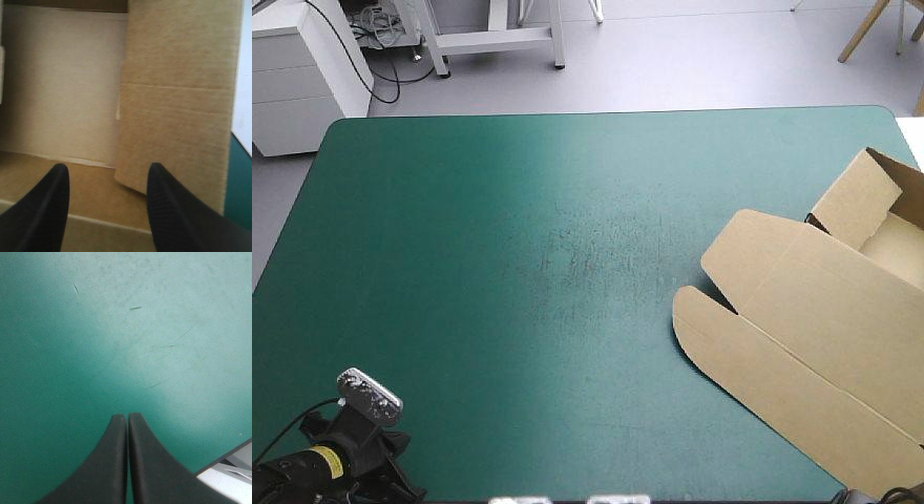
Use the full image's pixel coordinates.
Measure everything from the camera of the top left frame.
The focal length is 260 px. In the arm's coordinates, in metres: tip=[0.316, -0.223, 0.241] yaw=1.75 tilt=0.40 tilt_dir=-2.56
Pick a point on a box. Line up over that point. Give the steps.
Box: at (62, 89)
Going straight down, the gripper lands at: (129, 143)
Error right in the image ≈ -0.081 m
Error up in the image ≈ 0.061 m
Image right, in the arm's axes = (cos(yaw), sin(yaw)) = (cos(1.75), sin(1.75)) = (-0.178, 0.984)
Image up, in the arm's axes = (-sin(yaw), cos(yaw)) = (-0.984, -0.178)
Move = error right × image right + error up × image up = -0.081 × (-0.178, 0.984) + 0.061 × (-0.984, -0.178) = (-0.046, -0.091) m
Goal = tip + move = (0.316, -0.223) + (-0.046, -0.091) = (0.270, -0.314) m
Length of the move = √((-0.046)² + (-0.091)²) = 0.102 m
Lined up before the move (within 0.02 m)? 0.102 ≥ 0.02, so no
